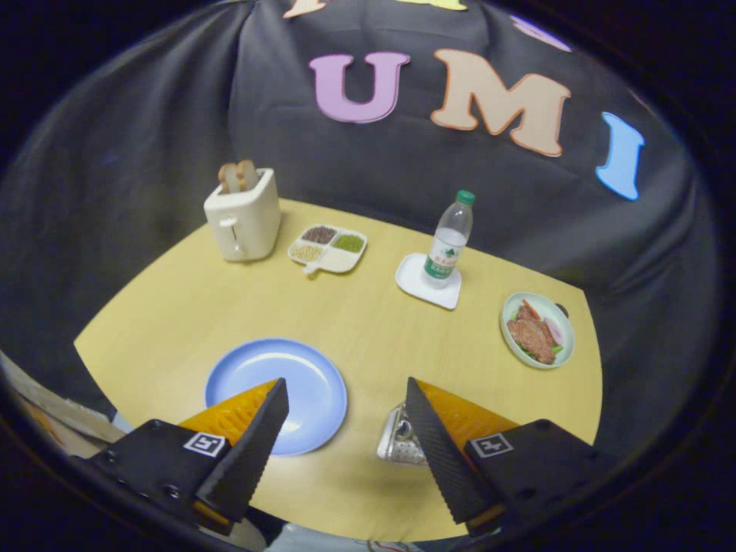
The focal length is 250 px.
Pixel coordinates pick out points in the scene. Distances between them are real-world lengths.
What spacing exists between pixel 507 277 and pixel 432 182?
0.343 m

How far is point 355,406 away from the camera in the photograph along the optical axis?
1.060ft

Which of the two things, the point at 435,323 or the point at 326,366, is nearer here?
the point at 326,366

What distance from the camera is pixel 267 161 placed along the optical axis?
0.755m

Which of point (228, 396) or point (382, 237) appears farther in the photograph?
point (382, 237)

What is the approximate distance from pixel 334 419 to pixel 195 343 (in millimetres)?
296

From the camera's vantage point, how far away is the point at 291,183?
791mm

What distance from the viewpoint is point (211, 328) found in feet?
1.299

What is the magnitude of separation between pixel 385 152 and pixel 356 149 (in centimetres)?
8.6

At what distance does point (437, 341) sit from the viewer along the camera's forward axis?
421mm

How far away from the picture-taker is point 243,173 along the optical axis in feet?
1.542

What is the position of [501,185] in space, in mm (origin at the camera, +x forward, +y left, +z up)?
(531, -338, 265)

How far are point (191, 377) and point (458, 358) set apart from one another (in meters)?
0.467

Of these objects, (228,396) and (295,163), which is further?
(295,163)

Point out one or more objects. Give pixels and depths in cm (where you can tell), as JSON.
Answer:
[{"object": "round blue plate", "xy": [305, 379], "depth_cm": 34.0}, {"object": "water bottle", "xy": [451, 239]}, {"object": "white coaster", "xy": [424, 290], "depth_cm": 50.7}, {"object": "white toaster", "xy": [242, 215], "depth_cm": 44.0}, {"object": "wooden table", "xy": [351, 322], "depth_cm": 44.0}, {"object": "wire cutlery holder", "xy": [397, 441]}]

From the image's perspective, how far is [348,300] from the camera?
0.477 metres

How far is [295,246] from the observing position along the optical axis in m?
0.565

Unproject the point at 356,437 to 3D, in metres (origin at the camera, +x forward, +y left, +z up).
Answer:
(0.285, 0.014, -0.260)
